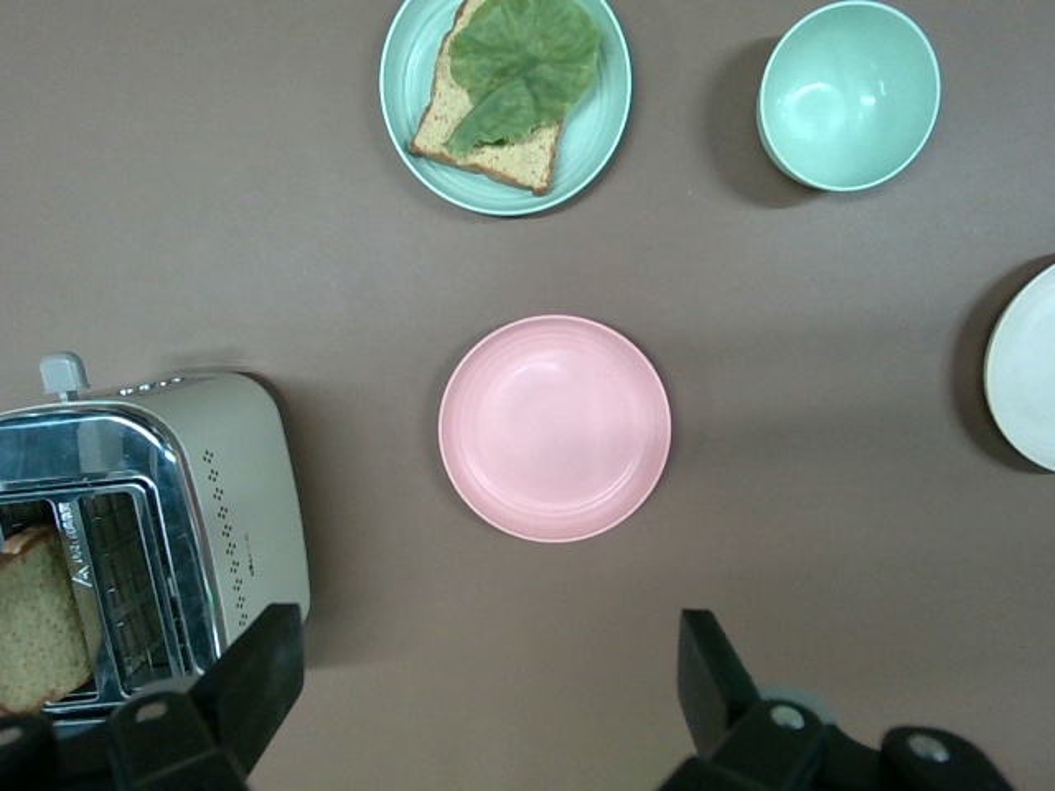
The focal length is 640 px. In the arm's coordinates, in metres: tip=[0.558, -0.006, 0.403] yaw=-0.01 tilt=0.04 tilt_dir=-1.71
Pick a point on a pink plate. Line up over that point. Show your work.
Pink plate: at (554, 412)
Where the gripper would land: (523, 416)
Gap right in the picture ≈ 0.027 m
Gap up in the picture ≈ 0.002 m
Picture right, in the arm's axes = (cos(yaw), sin(yaw)) = (cos(-0.01), sin(-0.01)) = (1.000, -0.010)
Picture up, in the arm's axes = (-sin(yaw), cos(yaw)) = (0.010, 1.000)
Move = gap right × picture right + gap up × picture up = 0.027 × (1.000, -0.010) + 0.002 × (0.010, 1.000) = (0.027, 0.002) m
Target = tip + move = (0.558, -0.006) + (0.027, 0.002) = (0.585, -0.004) m
Distance to move = √(0.027² + 0.002²) = 0.027 m
Lined up before moving (within 0.02 m)? 0.027 ≥ 0.02, so no
